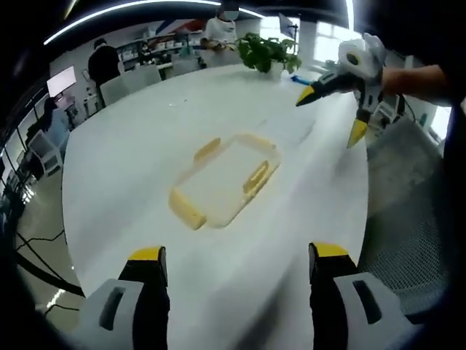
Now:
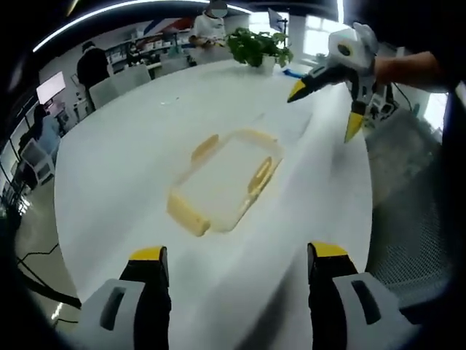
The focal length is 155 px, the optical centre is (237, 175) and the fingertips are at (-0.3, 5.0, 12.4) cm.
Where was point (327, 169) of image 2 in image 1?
[325, 176]
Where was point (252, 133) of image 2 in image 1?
[252, 138]
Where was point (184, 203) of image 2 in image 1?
[184, 200]
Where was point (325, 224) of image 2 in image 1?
[319, 228]
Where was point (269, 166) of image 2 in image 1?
[265, 170]
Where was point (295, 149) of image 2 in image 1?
[295, 154]
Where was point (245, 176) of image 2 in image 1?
[240, 178]
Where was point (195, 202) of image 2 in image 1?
[194, 199]
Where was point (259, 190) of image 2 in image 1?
[255, 192]
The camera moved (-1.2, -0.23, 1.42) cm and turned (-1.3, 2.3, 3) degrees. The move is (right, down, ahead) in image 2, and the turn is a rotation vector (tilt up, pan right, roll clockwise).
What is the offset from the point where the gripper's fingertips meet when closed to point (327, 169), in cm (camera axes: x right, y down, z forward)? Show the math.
Match in image 1: (325, 176)
Lens distortion: too large to triangulate
Depth ≈ 24.2 cm
Right of the camera ≈ 15.9 cm
Down from the camera ≈ -1.0 cm
Offset = (right, down, depth) − fingertips = (15.9, -1.0, 24.2) − (-0.3, 5.0, 12.4) = (16.2, -6.0, 11.8) cm
If I closed now, would that point be between the fingertips? no
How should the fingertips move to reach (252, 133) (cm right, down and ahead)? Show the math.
Match in image 1: (252, 138)
Lens distortion: small
Corrected for the turn = (252, 138) rotated by (1.3, -2.3, -3) degrees = (244, 134)
Shift in x = 244 − 252 = -8 px, too small to triangulate
Depth ≈ 30.0 cm
Right of the camera = (x − centre x) × depth / focal length = (252 − 237) × 30.0 / 155 = 2.9 cm
Down from the camera = (y − centre y) × depth / focal length = (133 − 175) × 30.0 / 155 = -8.1 cm
Offset = (right, down, depth) − fingertips = (2.9, -8.1, 30.0) − (-0.3, 5.0, 12.4) = (3.2, -13.1, 17.6) cm
If I closed now, would that point be between the fingertips? no
